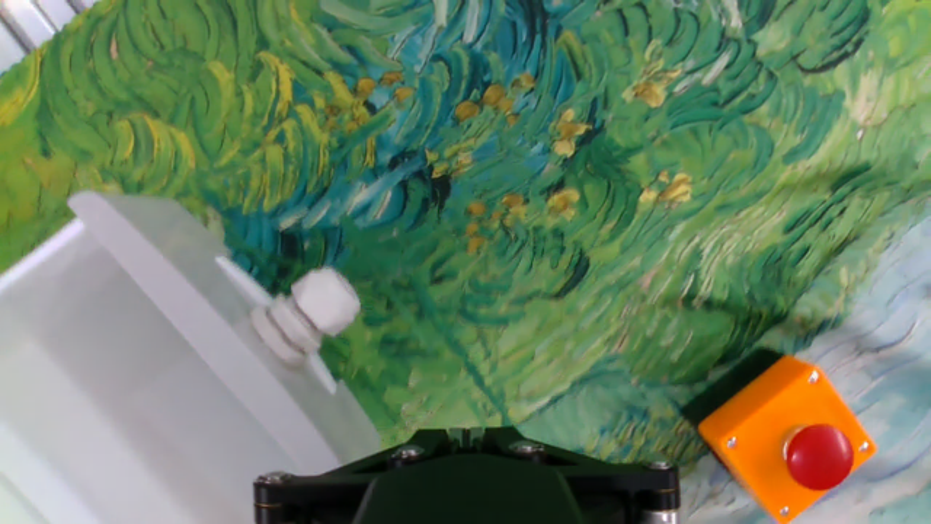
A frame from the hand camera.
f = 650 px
the red button, width
I'd estimate 3.8 centimetres.
Tell me how far into the scene the red button sits, measured from the camera.
Approximately 38.3 centimetres.
